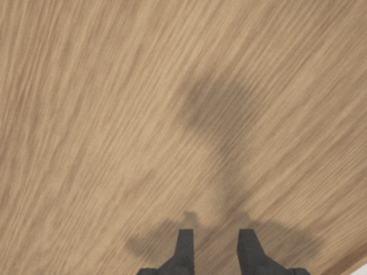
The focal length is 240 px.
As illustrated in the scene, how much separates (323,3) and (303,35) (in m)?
0.013

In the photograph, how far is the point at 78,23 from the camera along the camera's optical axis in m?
0.100

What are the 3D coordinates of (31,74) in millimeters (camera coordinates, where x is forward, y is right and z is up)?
(110, -71, 29)

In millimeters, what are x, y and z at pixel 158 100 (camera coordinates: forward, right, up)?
(114, -12, 18)

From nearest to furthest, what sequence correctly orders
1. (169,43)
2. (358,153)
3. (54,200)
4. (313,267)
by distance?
(169,43)
(358,153)
(54,200)
(313,267)

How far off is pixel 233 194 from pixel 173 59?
0.083 metres

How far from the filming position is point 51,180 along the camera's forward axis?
0.453 ft

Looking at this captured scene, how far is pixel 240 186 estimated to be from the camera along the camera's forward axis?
137 mm

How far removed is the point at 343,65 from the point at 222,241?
123 mm

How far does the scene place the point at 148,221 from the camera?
0.496 feet

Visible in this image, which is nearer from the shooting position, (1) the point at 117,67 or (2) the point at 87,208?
(1) the point at 117,67

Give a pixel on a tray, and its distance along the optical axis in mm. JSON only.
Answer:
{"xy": [182, 133], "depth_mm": 122}

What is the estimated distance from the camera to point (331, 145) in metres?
0.123

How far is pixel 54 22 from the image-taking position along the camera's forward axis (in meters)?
0.100

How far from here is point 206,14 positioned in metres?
0.097

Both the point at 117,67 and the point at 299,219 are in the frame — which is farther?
the point at 299,219

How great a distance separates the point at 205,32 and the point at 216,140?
0.171 ft

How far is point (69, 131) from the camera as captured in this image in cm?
12.3
